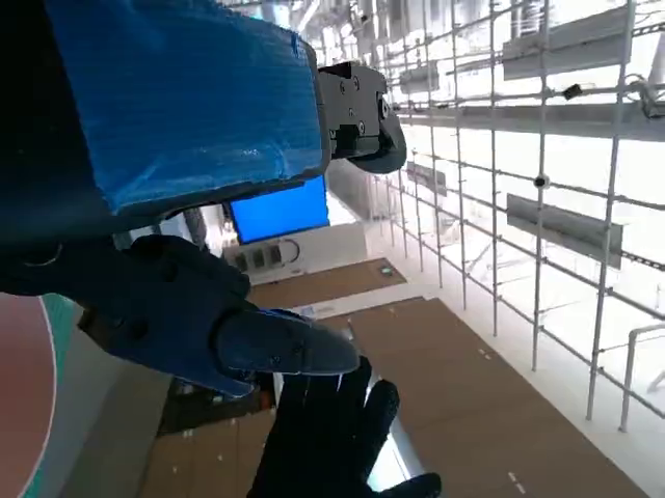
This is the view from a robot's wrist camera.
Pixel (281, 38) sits 66 mm from the camera.
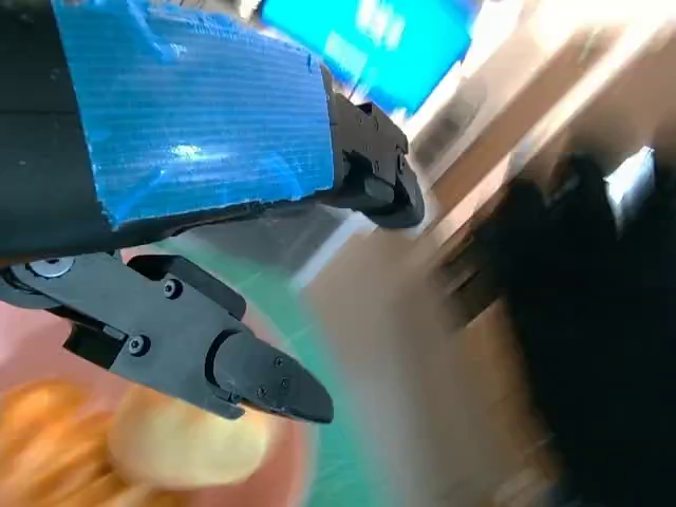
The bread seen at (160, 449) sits 170 mm from the camera.
